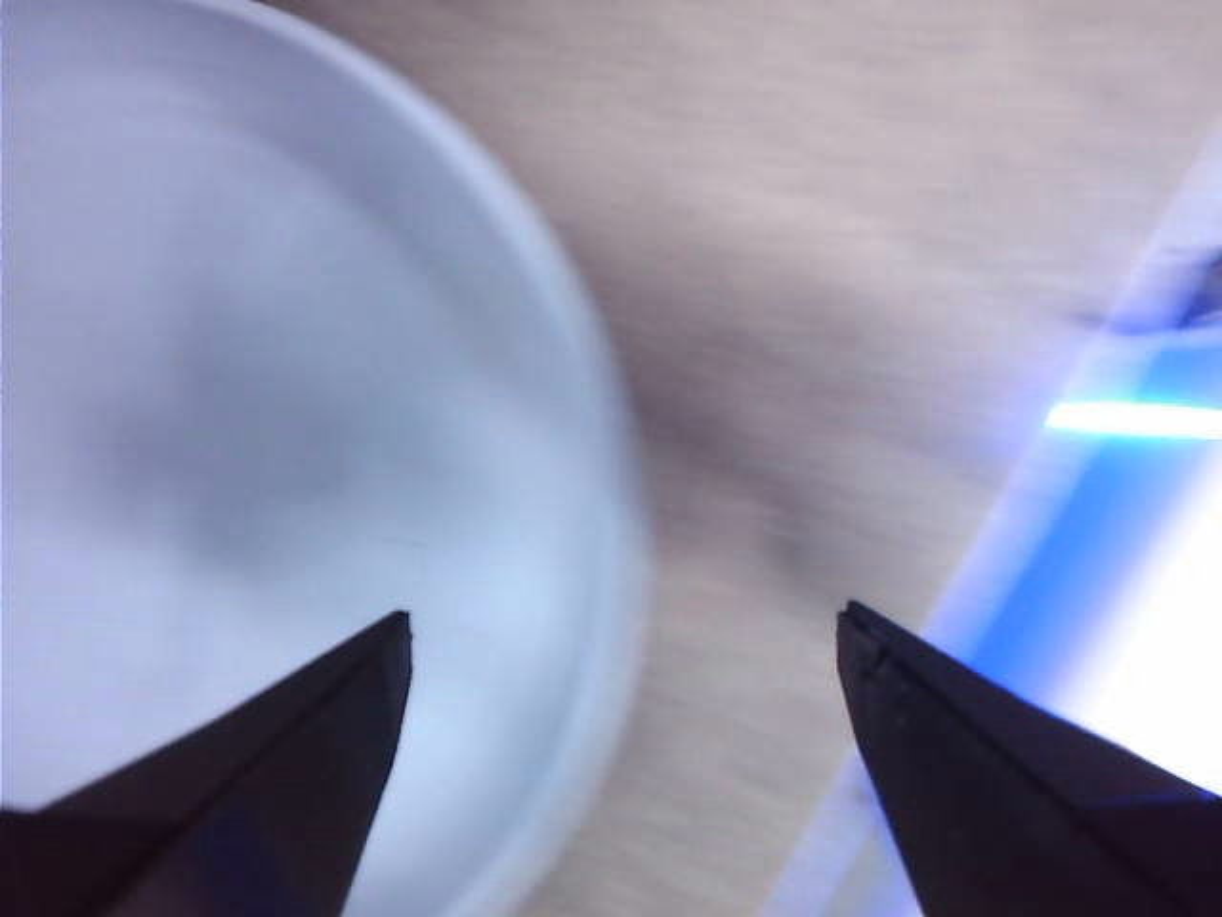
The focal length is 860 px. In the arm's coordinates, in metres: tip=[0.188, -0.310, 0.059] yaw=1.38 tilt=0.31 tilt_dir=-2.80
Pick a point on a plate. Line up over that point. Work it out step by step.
Plate: pixel (312, 390)
Spot straight below the gripper: (669, 589)
Offset right in the picture ≈ -0.069 m
Offset up in the picture ≈ 0.040 m
Picture right, in the arm's axes = (cos(yaw), sin(yaw)) = (cos(1.38), sin(1.38)) = (0.190, 0.982)
Picture up, in the arm's axes = (-sin(yaw), cos(yaw)) = (-0.982, 0.190)
Move = offset right * picture right + offset up * picture up = -0.069 * (0.190, 0.982) + 0.040 * (-0.982, 0.190) = (-0.052, -0.060) m
Goal = tip + move = (0.188, -0.310) + (-0.052, -0.060) = (0.136, -0.370) m
Distance to move = sqrt((-0.052)^2 + (-0.060)^2) = 0.079 m
Lined up before the move (within 0.02 m)? 0.079 >= 0.02, so no
